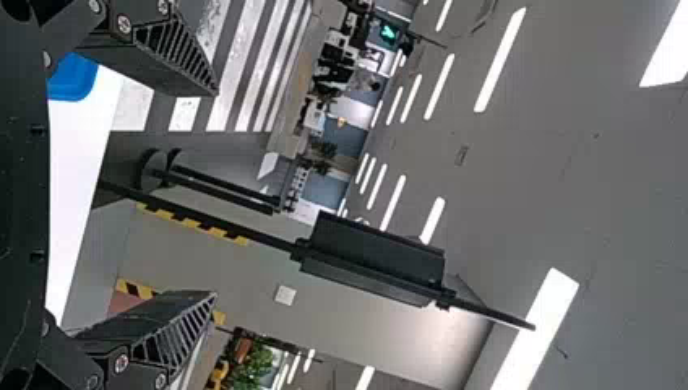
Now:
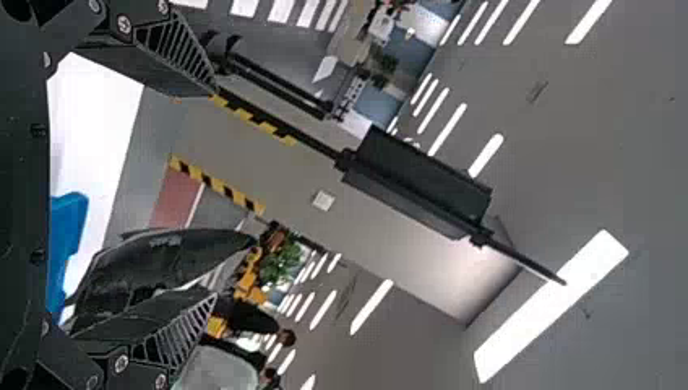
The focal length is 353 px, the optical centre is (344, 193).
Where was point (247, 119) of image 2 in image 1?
[195, 226]
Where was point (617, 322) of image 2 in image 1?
[592, 356]
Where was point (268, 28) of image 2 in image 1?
[207, 137]
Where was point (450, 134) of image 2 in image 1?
[397, 205]
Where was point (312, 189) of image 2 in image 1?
[272, 285]
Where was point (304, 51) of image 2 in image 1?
[244, 152]
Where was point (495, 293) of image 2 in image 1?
[476, 354]
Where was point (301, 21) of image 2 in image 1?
[238, 127]
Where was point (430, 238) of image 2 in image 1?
[399, 312]
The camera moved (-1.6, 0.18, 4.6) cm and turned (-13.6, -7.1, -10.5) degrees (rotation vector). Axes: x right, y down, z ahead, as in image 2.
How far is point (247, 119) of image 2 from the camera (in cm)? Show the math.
In image 1: (195, 226)
Lens distortion: small
Corrected for the turn = (195, 226) rotated by (13.6, 7.1, 10.5) degrees = (247, 119)
Shift in x = 247 − 247 = 0 px, too small to triangulate
Depth by eye ≈ 236.2 cm
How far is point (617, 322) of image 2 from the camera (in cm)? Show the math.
In image 1: (592, 356)
Lens distortion: small
Corrected for the turn = (592, 356) rotated by (13.6, 7.1, 10.5) degrees = (608, 318)
Shift in x = 608 − 617 = -9 px, too small to triangulate
Depth by eye ≈ 171.8 cm
